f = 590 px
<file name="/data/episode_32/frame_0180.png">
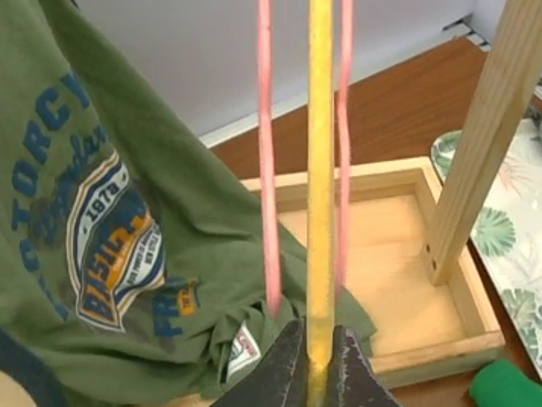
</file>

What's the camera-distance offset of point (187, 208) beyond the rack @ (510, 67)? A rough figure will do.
That's about 19 cm.

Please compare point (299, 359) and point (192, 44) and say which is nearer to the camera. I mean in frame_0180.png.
Point (299, 359) is nearer.

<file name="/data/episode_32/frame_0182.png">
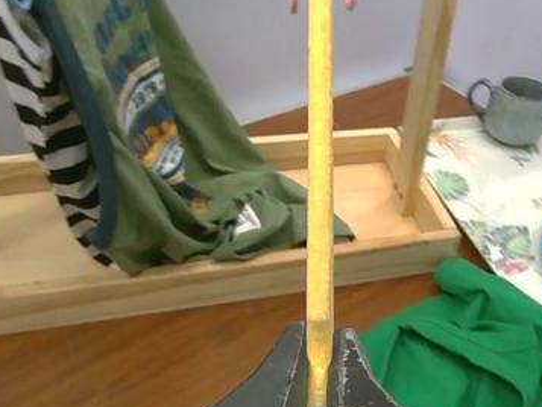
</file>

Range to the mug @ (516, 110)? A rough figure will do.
That's 84 cm.

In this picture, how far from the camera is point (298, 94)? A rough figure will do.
101 cm from the camera.

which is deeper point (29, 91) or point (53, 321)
The farther one is point (53, 321).

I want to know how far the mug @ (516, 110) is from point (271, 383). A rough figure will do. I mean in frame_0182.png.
That's roughly 84 cm.

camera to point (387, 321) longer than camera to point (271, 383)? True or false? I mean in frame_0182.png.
true

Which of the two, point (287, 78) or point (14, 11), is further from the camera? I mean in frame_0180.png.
point (287, 78)

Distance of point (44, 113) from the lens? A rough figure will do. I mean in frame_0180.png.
The camera is 40 cm from point (44, 113).

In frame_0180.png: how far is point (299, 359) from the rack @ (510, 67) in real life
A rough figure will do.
The distance is about 35 cm.

